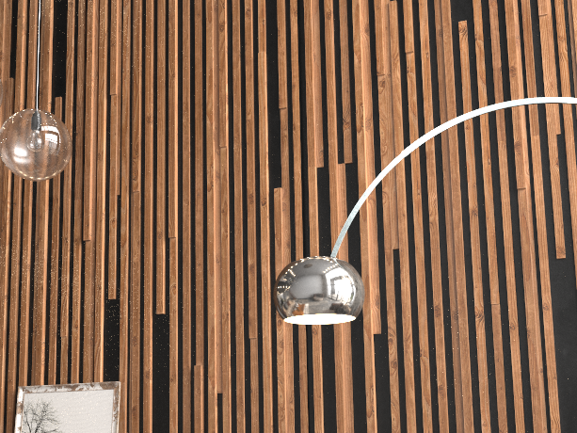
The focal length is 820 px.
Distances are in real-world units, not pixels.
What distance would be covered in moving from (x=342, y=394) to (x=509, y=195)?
1.37 meters

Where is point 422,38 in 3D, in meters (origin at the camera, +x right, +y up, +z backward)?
(0.74, 0.98, -4.71)

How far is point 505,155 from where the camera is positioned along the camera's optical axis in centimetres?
438

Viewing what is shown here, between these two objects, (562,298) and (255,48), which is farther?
(255,48)

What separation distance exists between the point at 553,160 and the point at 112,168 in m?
2.65

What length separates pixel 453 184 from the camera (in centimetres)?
443

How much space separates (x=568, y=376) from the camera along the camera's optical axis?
4.01 m

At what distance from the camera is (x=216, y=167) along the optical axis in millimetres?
4989

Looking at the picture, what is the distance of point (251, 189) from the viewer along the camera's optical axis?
4856 millimetres

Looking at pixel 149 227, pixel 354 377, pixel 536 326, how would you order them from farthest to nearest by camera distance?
pixel 149 227 → pixel 354 377 → pixel 536 326

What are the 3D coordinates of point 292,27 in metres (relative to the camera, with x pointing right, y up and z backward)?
(0.02, 1.10, -5.01)

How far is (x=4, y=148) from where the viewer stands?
8.98 ft

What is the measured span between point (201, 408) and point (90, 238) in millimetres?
1318

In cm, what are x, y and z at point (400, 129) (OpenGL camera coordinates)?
(62, 47, -461)

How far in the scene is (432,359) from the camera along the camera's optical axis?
14.0 ft

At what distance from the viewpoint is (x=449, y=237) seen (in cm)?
438

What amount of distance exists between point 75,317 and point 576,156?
10.0ft

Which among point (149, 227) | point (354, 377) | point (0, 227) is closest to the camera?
point (354, 377)

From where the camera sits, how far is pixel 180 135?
5.15 meters

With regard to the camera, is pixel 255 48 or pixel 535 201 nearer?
pixel 535 201

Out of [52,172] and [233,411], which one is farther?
[233,411]

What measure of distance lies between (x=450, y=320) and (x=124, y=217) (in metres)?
2.11

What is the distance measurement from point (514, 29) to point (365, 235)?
52.9 inches
